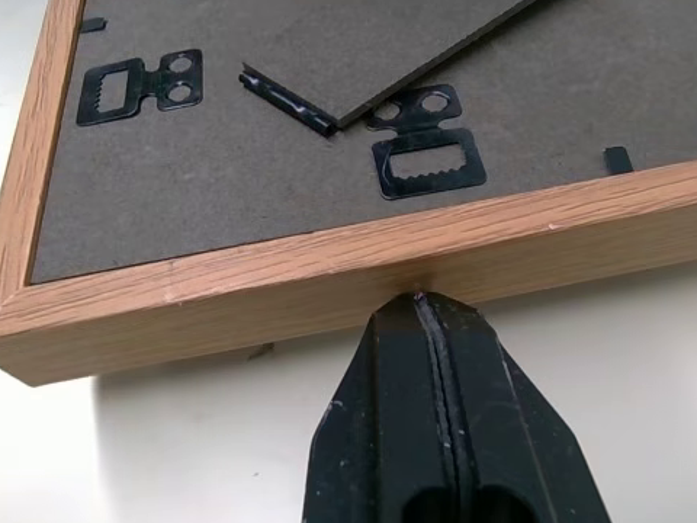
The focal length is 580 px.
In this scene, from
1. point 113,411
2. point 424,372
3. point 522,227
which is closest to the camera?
point 424,372

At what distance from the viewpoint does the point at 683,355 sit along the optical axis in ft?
0.380

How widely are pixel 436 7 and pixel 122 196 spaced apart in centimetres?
8.1

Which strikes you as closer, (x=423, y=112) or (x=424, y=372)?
(x=424, y=372)

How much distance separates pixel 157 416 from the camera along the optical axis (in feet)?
0.392

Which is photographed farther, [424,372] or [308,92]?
[308,92]

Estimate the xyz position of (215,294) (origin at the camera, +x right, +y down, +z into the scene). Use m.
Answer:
(-0.021, 0.005, 0.092)

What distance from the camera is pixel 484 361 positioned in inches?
2.79

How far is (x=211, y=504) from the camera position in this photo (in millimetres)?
110

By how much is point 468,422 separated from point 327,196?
52mm

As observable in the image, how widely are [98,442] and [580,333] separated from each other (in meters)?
0.103

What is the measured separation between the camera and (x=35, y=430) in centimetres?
12.1

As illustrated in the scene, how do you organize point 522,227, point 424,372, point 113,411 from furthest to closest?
point 113,411 > point 522,227 > point 424,372

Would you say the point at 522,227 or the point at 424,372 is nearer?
the point at 424,372

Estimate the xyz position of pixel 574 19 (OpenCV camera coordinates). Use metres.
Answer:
(0.052, -0.055, 0.129)

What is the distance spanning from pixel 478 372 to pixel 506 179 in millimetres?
46

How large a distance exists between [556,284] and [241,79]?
3.07 inches

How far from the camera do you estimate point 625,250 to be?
0.099m

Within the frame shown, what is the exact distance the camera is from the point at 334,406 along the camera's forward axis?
7.1 centimetres

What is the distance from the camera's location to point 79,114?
124 mm

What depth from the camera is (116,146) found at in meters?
0.117

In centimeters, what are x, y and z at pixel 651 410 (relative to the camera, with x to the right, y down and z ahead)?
(6.0, 2.9, 11.1)

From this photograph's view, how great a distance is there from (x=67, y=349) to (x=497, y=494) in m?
0.073
